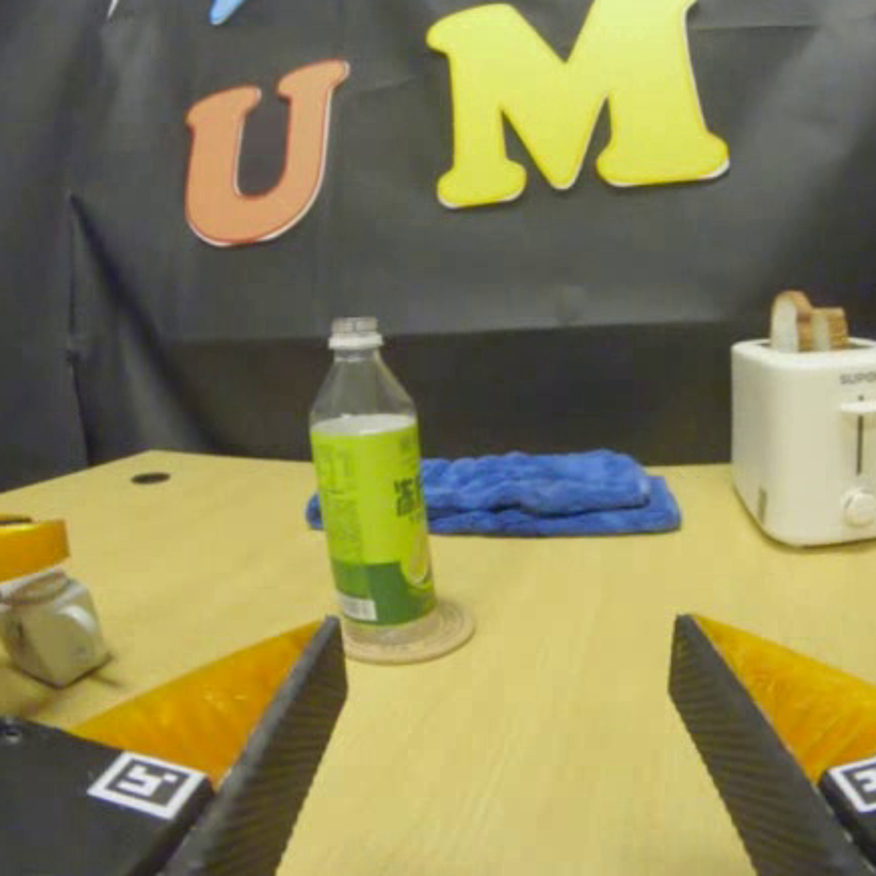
> After turning this image 90 degrees to the left, is the white toaster in the bottom or top half?
Top.
> Which way, left or right, would the white toaster travel in the picture if someone kicked it straight at the bottle near (366, 449)?
Left.
